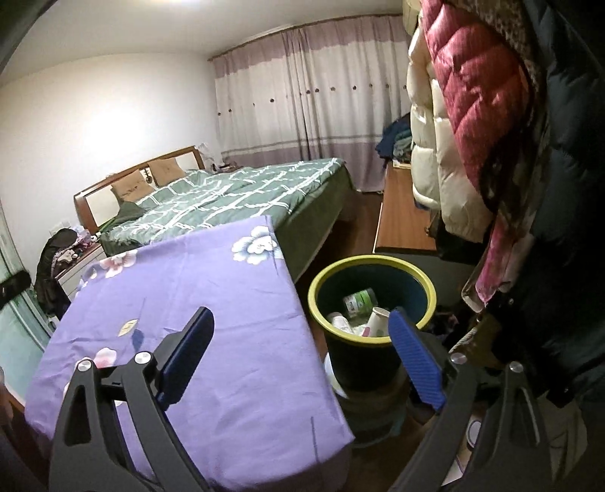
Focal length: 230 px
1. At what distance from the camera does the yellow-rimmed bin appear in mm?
487 mm
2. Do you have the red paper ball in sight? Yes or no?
No
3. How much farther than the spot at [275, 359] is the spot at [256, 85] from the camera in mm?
2506 mm
